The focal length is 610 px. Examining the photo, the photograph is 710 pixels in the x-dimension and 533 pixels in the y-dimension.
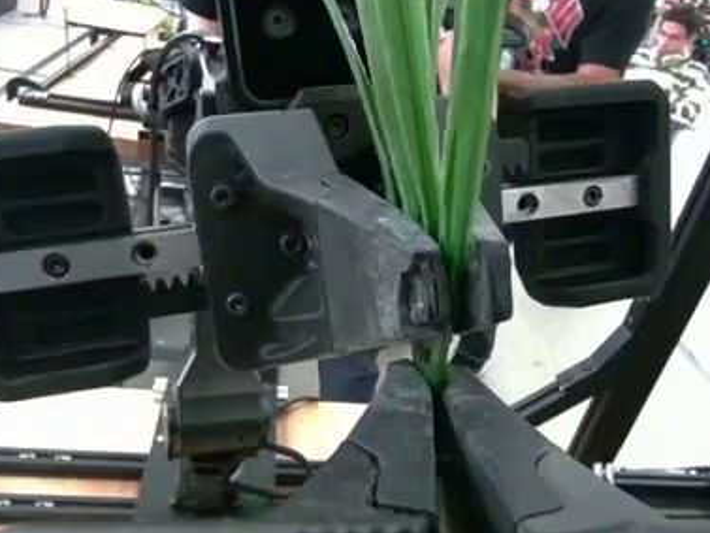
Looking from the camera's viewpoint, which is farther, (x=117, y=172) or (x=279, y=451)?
(x=279, y=451)

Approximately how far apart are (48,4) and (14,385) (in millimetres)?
5348

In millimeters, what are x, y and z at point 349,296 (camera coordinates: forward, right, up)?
(109, -1, -5)

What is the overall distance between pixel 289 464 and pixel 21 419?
282mm

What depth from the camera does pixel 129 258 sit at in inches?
6.02

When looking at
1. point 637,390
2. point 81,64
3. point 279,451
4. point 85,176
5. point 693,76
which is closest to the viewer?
point 85,176

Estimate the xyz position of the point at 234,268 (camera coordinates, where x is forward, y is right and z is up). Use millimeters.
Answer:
(143, -28, -1)

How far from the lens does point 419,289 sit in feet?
0.29

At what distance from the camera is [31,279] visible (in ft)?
0.48

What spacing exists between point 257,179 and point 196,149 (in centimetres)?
1.6

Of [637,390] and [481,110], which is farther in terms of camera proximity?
[637,390]

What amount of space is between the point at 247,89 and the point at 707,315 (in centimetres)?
333.4

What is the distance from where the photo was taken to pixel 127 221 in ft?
0.52

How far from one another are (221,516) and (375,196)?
52.1cm

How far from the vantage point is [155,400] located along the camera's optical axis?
0.69m

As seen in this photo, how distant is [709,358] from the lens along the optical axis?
2618mm

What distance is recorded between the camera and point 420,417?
8.2 centimetres

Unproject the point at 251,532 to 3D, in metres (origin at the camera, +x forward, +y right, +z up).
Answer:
(0.035, -0.006, -0.015)

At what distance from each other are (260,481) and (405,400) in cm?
53.8

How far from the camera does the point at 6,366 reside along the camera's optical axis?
148 millimetres

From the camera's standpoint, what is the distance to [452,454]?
0.08 meters

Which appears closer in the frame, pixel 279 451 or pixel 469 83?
pixel 469 83

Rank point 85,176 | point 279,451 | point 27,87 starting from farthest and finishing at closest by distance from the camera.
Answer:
point 27,87 > point 279,451 > point 85,176
